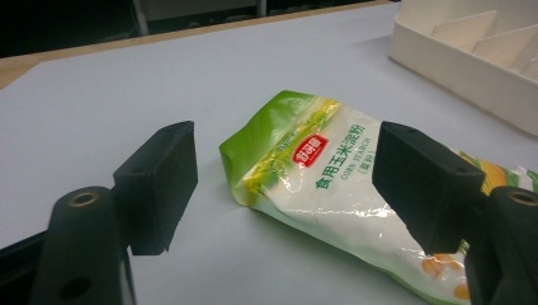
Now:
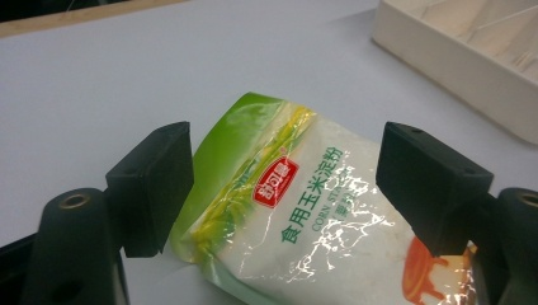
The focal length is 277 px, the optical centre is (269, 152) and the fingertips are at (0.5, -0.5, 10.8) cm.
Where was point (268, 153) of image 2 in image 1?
[303, 129]
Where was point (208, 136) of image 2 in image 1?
[254, 117]
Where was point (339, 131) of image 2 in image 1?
[361, 116]
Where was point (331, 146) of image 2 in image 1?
[355, 124]
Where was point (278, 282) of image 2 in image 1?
[314, 214]
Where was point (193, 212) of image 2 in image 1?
[245, 166]
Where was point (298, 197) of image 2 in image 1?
[329, 159]
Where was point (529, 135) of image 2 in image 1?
[533, 129]
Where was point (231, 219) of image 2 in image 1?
[275, 172]
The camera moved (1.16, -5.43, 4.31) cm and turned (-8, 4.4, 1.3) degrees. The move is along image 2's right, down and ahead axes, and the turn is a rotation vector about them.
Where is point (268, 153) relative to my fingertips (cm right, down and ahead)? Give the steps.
Same point in image 1: (303, 129)
Lens distortion: small
Without the rotation = (303, 129) rotated by (8, -4.4, -1.3) degrees = (281, 89)
Shift in y = 89 - 153 = -64 px
Pixels from centre = 89 - 152 = -63 px
Depth = (focal length · move down - pixels from centre · move ahead) / shift = (277 · (-5.43) - (-63) · 4.31) / (-64) = (-1504.11 - (-271.53)) / (-64) = -1232.58 / (-64) = 19.3 cm
Right of the camera = (x - centre x) · depth / focal length = (268 - 269) · 19.3 / 277 = -0.1 cm
Down from the camera = (y - centre y) · depth / focal length = (153 - 152) · 19.3 / 277 = 0.1 cm
Offset = (right, down, depth) - fingertips = (-0.1, 0.1, 19.3) - (0.5, -0.5, 10.8) = (-0.6, 0.6, 8.5) cm
Between the fingers? no
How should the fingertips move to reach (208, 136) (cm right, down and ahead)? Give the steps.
Same point in image 1: (254, 117)
Lens distortion: small
Without the rotation = (254, 117) rotated by (8, -4.4, -1.3) degrees = (231, 77)
Shift in y = 77 - 136 = -59 px
Pixels from centre = 77 - 152 = -75 px
Depth = (focal length · move down - pixels from centre · move ahead) / shift = (277 · (-5.43) - (-75) · 4.31) / (-59) = (-1504.11 - (-323.25)) / (-59) = -1180.86 / (-59) = 20.0 cm
Right of the camera = (x - centre x) · depth / focal length = (208 - 269) · 20.0 / 277 = -4.4 cm
Down from the camera = (y - centre y) · depth / focal length = (136 - 152) · 20.0 / 277 = -1.2 cm
Offset = (right, down, depth) - fingertips = (-4.4, -1.2, 20.0) - (0.5, -0.5, 10.8) = (-4.9, -0.7, 9.2) cm
Between the fingers? no
